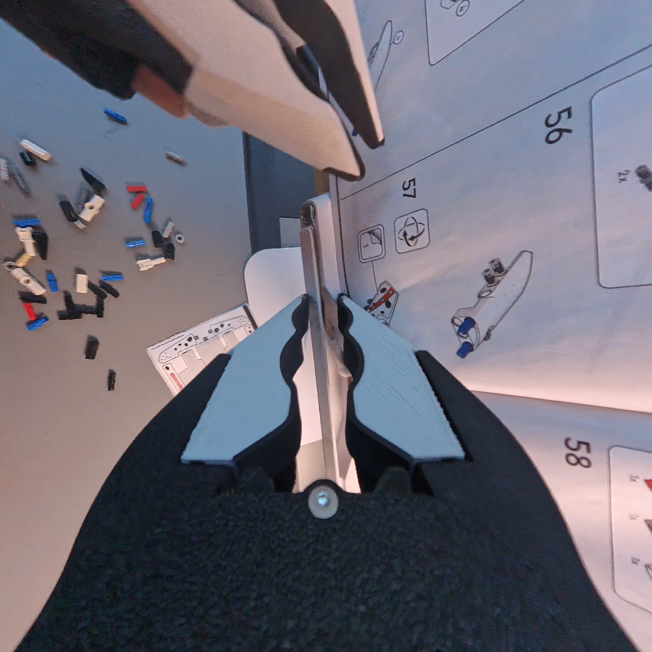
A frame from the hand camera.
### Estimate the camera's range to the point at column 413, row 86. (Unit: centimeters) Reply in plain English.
It's about 11.1 cm away.

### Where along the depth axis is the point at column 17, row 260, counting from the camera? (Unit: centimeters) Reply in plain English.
It's 23.0 cm away.

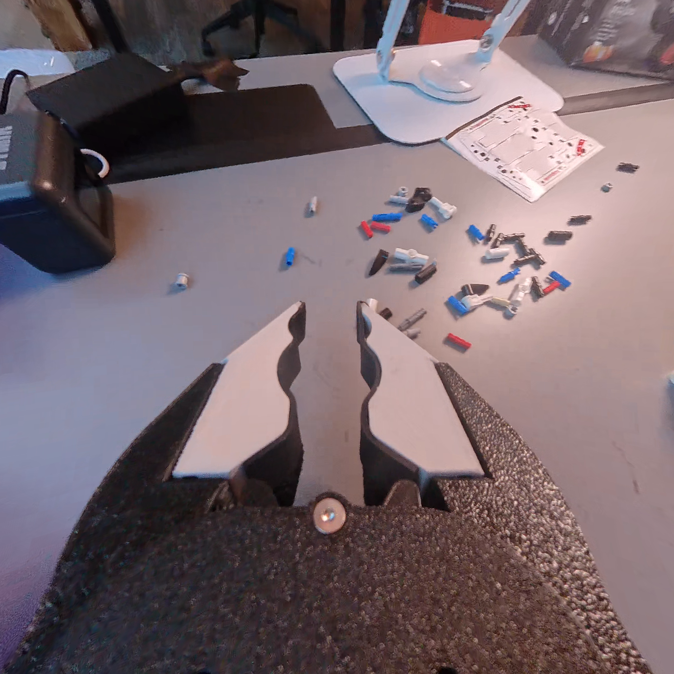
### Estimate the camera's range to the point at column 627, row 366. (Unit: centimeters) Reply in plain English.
It's about 18.6 cm away.

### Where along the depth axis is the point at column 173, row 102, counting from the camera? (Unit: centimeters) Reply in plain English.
It's 25.8 cm away.

